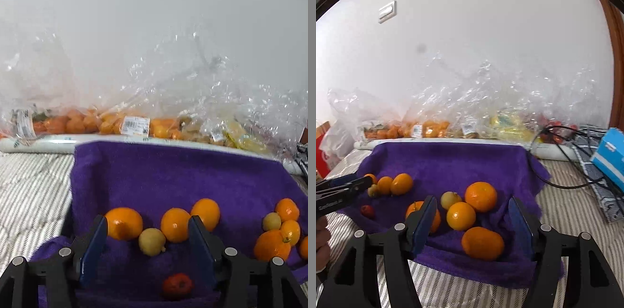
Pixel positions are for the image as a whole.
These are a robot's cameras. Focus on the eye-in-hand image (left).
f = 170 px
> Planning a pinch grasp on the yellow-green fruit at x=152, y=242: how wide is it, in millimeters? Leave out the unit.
24
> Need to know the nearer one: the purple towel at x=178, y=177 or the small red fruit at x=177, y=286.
small red fruit
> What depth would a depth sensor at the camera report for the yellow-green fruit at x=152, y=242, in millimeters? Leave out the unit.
141
